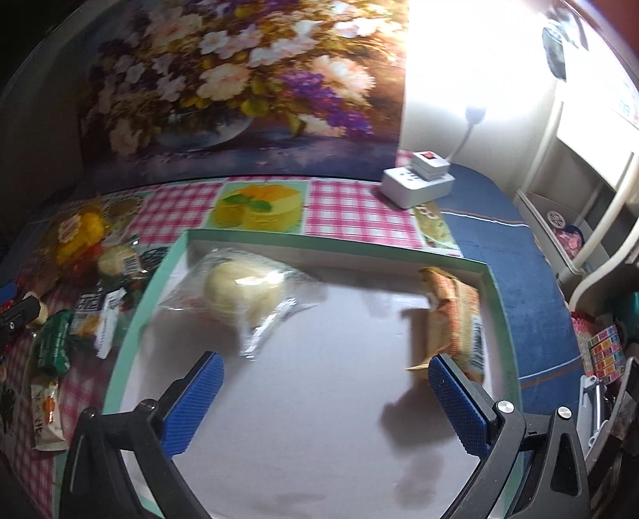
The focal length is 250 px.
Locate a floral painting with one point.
(240, 80)
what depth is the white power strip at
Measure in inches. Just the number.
10.9
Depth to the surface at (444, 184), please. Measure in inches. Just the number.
11.7
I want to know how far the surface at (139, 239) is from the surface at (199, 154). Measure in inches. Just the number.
6.1
